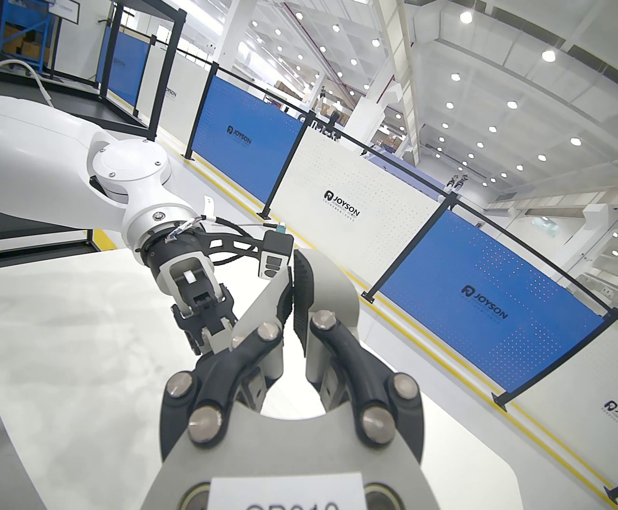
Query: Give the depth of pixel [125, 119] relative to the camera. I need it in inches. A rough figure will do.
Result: Approximately 26 in
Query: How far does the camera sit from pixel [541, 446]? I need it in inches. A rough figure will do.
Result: Approximately 65 in
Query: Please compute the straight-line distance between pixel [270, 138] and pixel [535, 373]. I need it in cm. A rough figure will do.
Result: Approximately 201 cm
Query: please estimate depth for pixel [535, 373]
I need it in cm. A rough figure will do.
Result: Approximately 117 cm
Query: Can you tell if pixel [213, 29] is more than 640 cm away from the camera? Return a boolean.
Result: False
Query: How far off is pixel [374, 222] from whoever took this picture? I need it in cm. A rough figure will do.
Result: Approximately 132 cm
